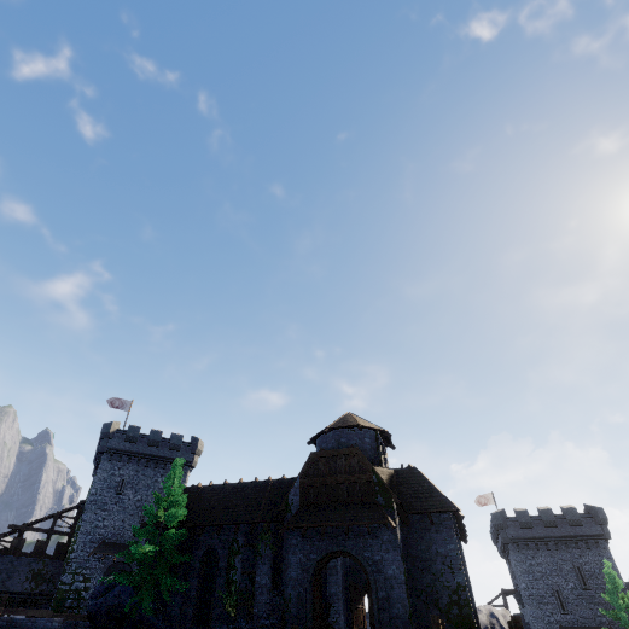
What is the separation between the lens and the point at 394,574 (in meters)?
20.0

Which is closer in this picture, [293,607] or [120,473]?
[293,607]

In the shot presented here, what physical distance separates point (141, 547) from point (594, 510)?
49499mm

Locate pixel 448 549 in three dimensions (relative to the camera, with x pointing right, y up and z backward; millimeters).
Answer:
(7298, -13296, -22555)

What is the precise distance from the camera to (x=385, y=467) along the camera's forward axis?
2718 centimetres

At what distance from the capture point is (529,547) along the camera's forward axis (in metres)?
47.7

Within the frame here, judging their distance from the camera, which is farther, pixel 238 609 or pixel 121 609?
pixel 238 609

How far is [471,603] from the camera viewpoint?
2142 cm

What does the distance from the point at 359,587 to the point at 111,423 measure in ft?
101

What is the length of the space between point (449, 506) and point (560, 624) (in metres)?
33.9

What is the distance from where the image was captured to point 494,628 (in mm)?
25904

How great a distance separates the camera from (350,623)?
28292 mm

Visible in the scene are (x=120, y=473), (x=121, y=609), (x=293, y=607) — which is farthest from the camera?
(x=120, y=473)

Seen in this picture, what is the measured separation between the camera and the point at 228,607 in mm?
23516

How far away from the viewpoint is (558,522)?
48.1m

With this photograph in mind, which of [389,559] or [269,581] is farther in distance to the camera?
[269,581]

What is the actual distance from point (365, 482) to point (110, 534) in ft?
102

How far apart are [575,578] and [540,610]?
513 cm

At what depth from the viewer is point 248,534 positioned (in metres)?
26.0

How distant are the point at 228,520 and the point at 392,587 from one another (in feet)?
38.7

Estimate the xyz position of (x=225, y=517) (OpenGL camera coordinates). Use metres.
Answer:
(-6.28, -14.29, -26.85)

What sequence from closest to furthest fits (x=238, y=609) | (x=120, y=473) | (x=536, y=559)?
(x=238, y=609) → (x=120, y=473) → (x=536, y=559)

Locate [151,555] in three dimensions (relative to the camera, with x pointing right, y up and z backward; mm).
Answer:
(-9958, -14889, -23383)
